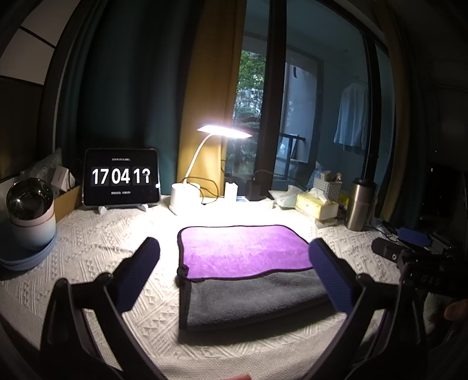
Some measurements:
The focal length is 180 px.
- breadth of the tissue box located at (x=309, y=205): 6.1 cm
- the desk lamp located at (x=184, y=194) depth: 51.7 cm
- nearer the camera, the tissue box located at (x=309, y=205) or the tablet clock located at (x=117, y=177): the tablet clock
